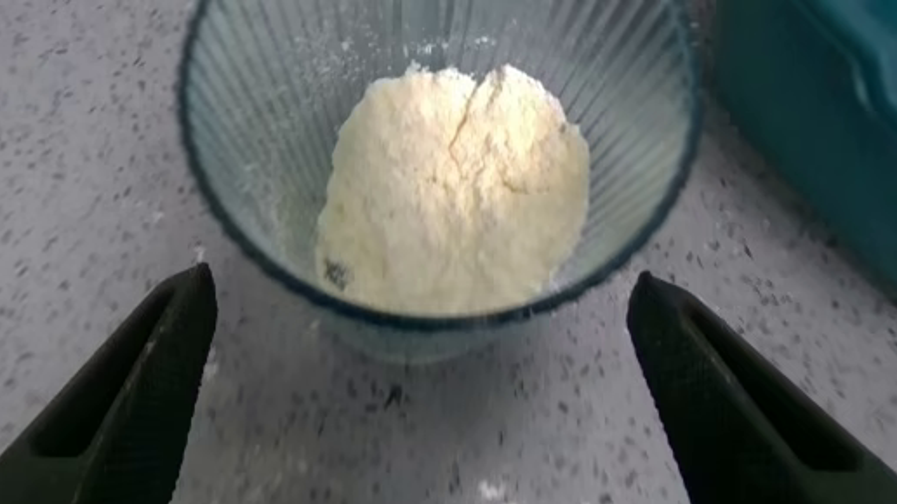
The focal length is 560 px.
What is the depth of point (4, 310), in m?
0.20
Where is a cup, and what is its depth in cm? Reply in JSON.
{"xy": [244, 120], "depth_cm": 10.8}
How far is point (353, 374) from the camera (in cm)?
18.8
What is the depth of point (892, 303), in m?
0.19
